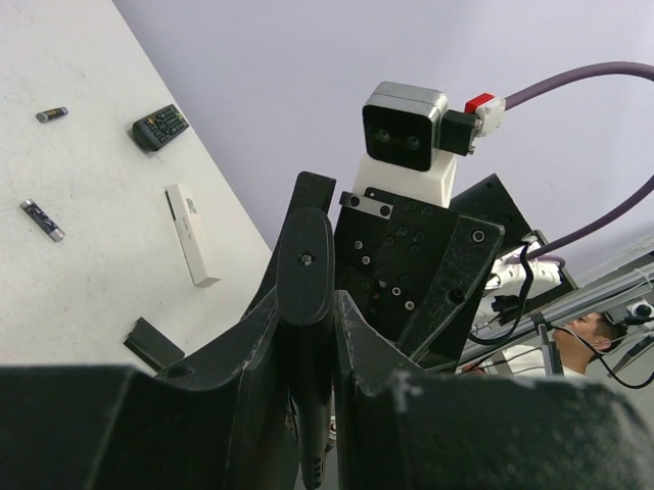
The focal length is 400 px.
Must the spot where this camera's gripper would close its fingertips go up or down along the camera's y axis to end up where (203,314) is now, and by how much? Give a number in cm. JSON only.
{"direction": "down", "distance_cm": 6.6}

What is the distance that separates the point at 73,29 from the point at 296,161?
40.3cm

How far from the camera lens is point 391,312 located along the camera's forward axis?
9.15 inches

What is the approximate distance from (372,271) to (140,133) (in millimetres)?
455

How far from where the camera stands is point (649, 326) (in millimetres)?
732

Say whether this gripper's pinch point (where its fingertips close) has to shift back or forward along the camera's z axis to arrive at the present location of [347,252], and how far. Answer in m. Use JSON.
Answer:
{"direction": "forward", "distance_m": 0.097}

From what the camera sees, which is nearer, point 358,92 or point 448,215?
point 448,215

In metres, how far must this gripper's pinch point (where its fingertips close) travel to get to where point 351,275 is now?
0.10

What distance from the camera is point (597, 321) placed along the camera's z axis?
2.563ft

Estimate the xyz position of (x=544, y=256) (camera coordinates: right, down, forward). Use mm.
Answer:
(262, 9, 477)

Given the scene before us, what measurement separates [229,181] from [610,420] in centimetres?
82.7

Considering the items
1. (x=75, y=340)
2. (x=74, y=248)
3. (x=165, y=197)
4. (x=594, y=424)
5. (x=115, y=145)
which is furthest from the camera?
(x=165, y=197)

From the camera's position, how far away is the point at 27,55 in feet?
1.48

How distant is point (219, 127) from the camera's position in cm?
78.8

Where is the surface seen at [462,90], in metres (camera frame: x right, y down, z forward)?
(0.251, -0.291, 0.729)

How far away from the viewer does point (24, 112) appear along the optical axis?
1.326 feet

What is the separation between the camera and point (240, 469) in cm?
5.3

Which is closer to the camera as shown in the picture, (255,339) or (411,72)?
(255,339)

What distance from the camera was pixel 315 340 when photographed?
0.308 ft

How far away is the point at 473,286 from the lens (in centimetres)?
19.4

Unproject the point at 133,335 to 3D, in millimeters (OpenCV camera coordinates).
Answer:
(-186, 83, 387)

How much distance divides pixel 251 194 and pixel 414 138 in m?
0.63

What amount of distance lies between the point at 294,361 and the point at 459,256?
0.14 m

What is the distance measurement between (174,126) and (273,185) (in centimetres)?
22.4

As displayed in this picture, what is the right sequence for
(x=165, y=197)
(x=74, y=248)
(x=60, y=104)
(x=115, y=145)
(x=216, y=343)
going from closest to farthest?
(x=216, y=343) → (x=74, y=248) → (x=60, y=104) → (x=115, y=145) → (x=165, y=197)

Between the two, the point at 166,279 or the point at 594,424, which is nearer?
the point at 594,424

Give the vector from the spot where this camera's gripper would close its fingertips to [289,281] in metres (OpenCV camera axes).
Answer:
(-0.003, -0.010, -0.053)
